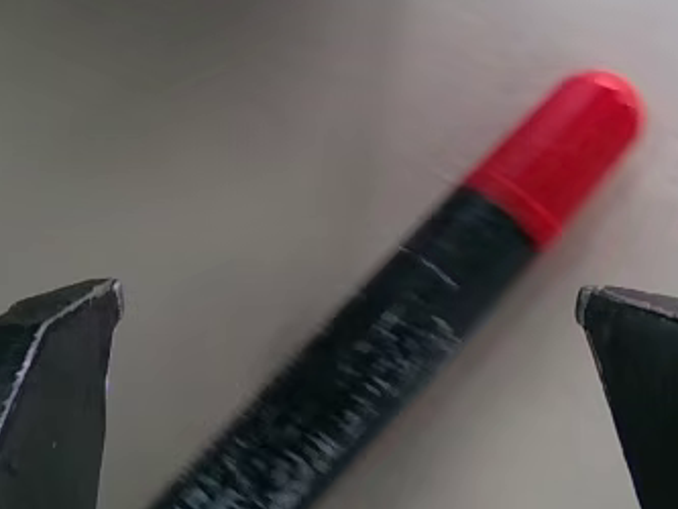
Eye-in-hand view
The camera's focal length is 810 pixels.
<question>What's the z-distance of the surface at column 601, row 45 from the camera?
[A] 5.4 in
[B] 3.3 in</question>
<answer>A</answer>
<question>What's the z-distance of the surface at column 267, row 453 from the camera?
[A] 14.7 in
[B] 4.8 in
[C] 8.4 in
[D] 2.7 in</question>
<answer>B</answer>
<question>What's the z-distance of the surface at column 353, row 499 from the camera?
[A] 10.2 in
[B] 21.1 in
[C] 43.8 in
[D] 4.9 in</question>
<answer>D</answer>
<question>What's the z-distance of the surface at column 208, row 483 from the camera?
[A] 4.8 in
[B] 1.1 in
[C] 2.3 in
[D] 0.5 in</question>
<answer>A</answer>
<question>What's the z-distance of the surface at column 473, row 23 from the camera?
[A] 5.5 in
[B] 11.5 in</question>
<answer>A</answer>
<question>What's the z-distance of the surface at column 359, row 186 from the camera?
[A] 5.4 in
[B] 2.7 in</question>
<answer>A</answer>
